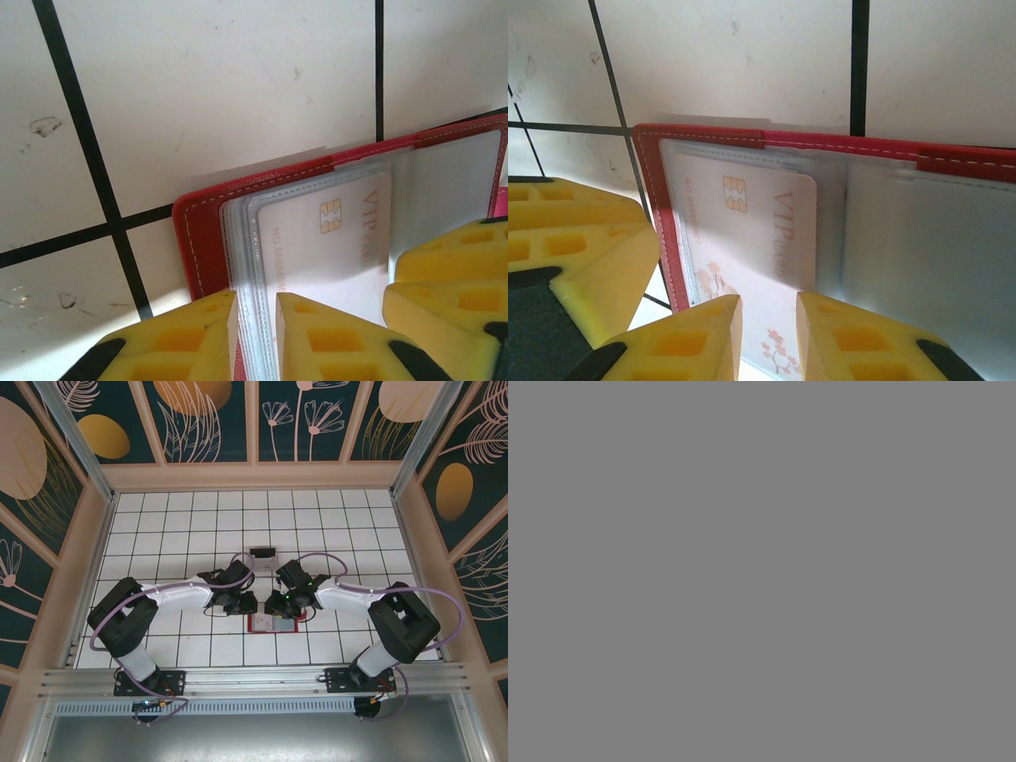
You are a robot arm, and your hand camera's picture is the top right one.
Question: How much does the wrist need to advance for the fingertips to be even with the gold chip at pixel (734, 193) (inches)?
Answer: 0.9 in.

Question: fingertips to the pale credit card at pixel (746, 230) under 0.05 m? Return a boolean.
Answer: True

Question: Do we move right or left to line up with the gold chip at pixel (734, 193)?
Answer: Left.

